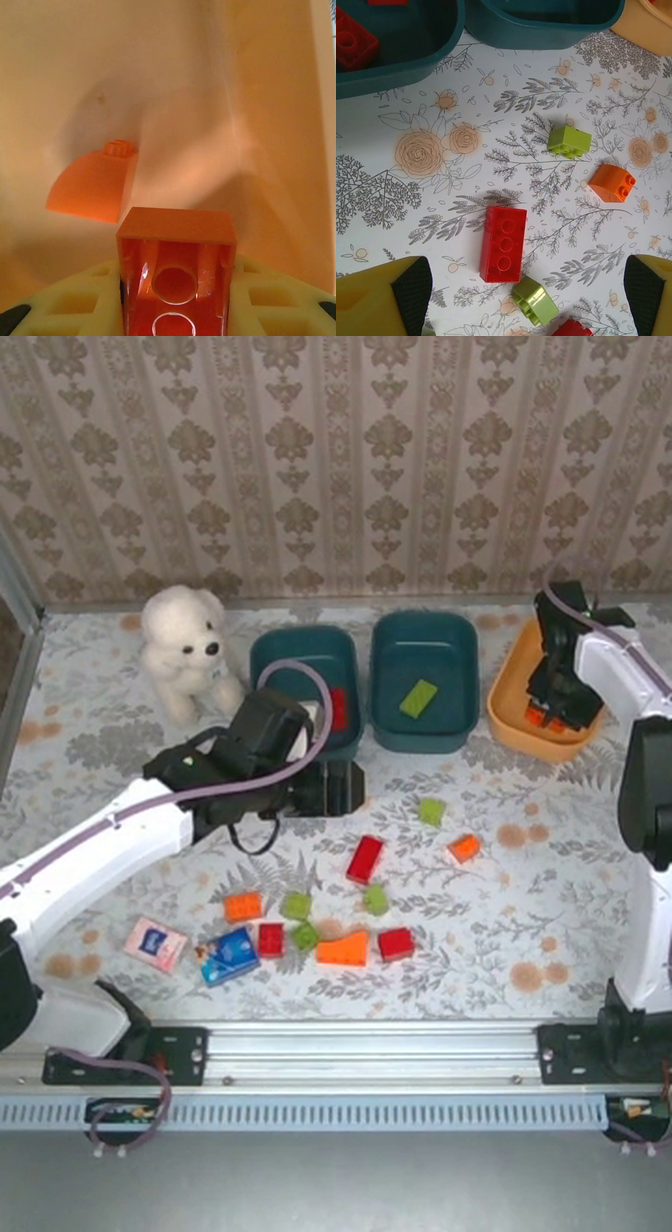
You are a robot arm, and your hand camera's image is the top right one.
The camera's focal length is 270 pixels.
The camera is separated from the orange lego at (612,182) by 29 centimeters.
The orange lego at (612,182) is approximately 4 centimeters in width.
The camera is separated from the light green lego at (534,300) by 23 centimeters.
